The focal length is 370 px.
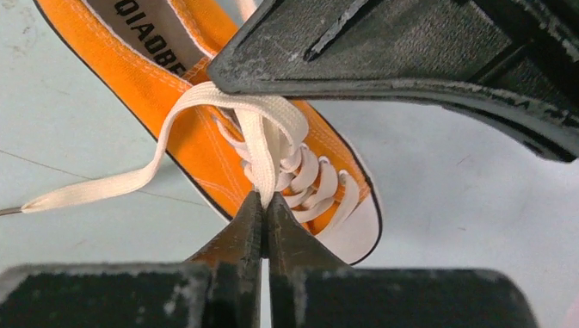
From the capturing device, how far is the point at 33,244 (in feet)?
0.663

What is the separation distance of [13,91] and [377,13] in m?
0.178

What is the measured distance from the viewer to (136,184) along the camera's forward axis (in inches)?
8.34

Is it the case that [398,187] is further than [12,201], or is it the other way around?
[398,187]

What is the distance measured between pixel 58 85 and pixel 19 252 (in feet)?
0.324

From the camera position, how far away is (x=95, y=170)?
0.203 m

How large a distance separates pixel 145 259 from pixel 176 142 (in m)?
0.096

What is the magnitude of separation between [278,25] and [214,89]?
0.119 feet

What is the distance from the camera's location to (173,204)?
8.96 inches

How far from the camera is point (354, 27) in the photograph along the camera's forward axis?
110 mm

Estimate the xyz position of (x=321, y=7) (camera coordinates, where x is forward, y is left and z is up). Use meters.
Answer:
(0.112, -0.010, 0.048)

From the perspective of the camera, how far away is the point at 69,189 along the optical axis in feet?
0.658

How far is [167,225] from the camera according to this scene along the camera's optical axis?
230 mm

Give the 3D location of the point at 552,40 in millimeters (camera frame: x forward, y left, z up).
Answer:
(89, -61, 29)

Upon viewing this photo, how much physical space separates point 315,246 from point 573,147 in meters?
0.074

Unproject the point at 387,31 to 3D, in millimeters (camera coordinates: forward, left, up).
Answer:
(107, -28, 38)

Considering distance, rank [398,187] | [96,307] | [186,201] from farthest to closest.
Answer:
[398,187] > [186,201] > [96,307]

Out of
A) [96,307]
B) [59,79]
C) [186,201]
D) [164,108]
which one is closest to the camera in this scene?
[96,307]

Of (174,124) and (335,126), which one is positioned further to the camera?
(335,126)

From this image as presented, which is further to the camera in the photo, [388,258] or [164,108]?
[388,258]

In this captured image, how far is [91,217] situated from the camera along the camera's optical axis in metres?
0.210

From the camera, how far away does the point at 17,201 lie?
192 mm

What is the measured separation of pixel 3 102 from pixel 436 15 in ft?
0.650
